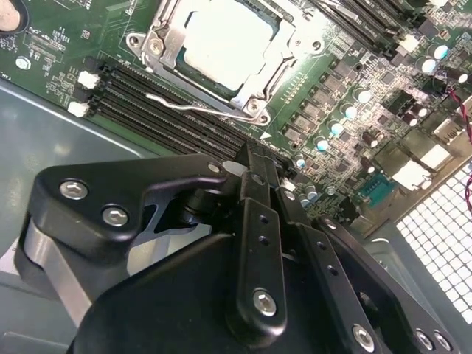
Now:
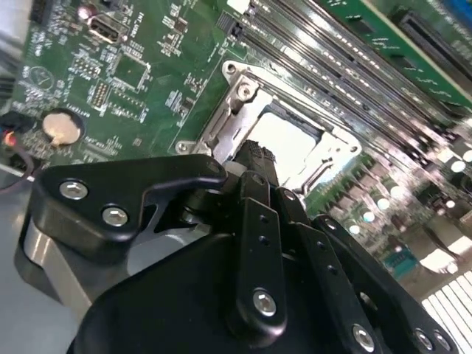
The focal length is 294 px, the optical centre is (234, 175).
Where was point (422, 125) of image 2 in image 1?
[389, 16]
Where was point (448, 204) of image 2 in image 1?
[420, 114]
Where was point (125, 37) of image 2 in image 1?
out of view
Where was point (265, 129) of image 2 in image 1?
[218, 14]
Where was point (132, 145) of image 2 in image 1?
[80, 38]
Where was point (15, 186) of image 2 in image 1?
out of view
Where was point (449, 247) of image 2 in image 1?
[422, 158]
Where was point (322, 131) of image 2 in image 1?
[280, 19]
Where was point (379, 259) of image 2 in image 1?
[354, 188]
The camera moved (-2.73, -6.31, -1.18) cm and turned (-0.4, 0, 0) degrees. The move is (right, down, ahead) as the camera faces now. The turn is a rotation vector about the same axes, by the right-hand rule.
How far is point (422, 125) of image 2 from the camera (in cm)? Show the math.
Match in image 1: (389, 16)
Lens distortion: small
With the camera's turn undone = (389, 16) rotated by (0.4, 0, 0) degrees = (390, 13)
Parallax in y = 13 - 125 = -112 px
Pixels from centre = 13 - 175 = -162 px
Depth = (focal length * move down - pixels from centre * move ahead) / parallax = (294 * (-6.31) - (-162) * (-1.18)) / (-112) = (-1855.14 - 191.16) / (-112) = -2046.3 / (-112) = 18.3 cm
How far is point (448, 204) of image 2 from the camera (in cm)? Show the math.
Match in image 1: (420, 114)
Lens distortion: small
With the camera's turn undone = (420, 114) rotated by (0.4, 0, 0) degrees = (420, 112)
Parallax in y = 112 - 204 = -92 px
Pixels from centre = 112 - 175 = -63 px
Depth = (focal length * move down - pixels from centre * move ahead) / parallax = (294 * (-6.31) - (-63) * (-1.18)) / (-92) = (-1855.14 - 74.34) / (-92) = -1929.48 / (-92) = 21.0 cm
